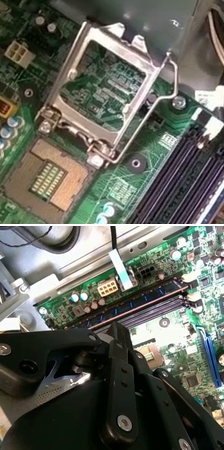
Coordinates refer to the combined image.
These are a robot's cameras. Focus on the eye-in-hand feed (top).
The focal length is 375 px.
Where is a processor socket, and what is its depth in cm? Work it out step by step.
Location: (50, 179)
Opposite edges: (18, 163), (76, 201)
Size in the image = sqrt((76 - 18)^2 + (201 - 163)^2) = 69 px
Actual size ≈ 4.0 cm
Depth = focal length * actual size / size in the image = 375 * 4.0 / 69 = 21.7 cm
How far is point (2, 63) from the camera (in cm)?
21.7
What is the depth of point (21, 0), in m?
0.217
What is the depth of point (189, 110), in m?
0.220
